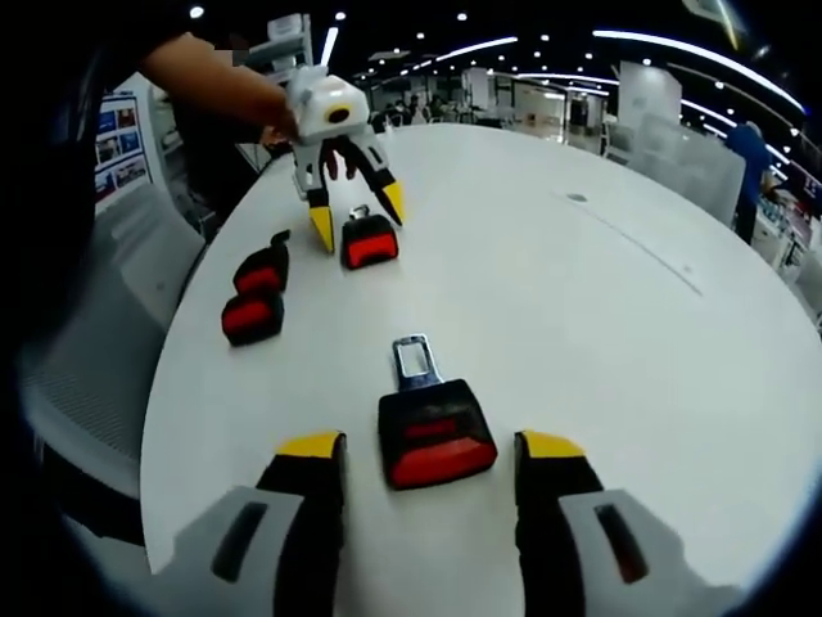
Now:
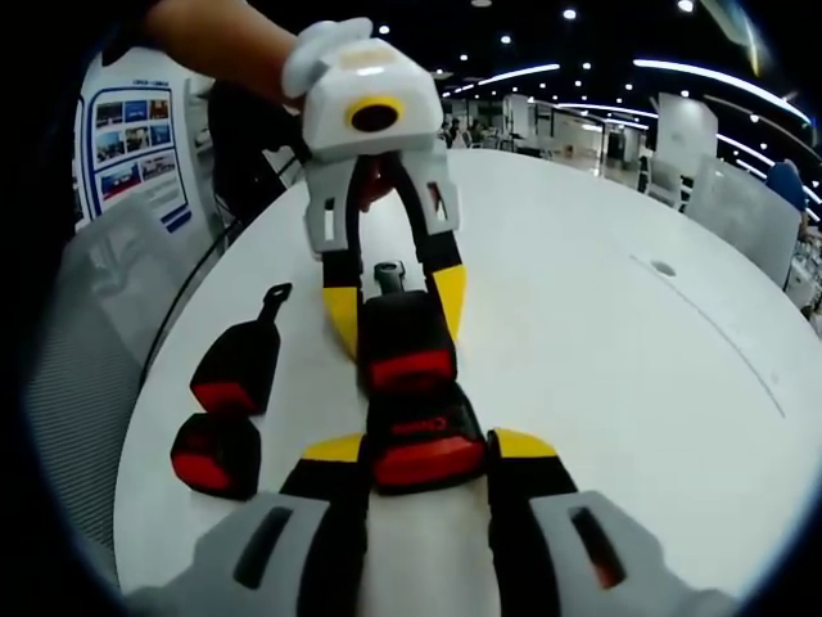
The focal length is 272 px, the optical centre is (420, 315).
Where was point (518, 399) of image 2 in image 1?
[443, 262]
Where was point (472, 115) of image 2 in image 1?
[431, 90]
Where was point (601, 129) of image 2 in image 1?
[563, 97]
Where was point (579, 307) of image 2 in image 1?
[494, 220]
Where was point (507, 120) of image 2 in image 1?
[467, 93]
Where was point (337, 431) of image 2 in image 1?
[334, 289]
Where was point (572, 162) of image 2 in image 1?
[534, 130]
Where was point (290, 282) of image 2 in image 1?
[288, 230]
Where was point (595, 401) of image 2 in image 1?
[497, 262]
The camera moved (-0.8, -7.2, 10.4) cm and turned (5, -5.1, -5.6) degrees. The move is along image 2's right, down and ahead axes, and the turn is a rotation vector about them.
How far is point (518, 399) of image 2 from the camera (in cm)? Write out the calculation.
In image 1: (443, 262)
Lens distortion: too large to triangulate
Depth by eye: about 14.3 cm
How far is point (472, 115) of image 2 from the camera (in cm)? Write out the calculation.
In image 1: (431, 90)
Lens distortion: too large to triangulate
Depth by eye: about 456.3 cm
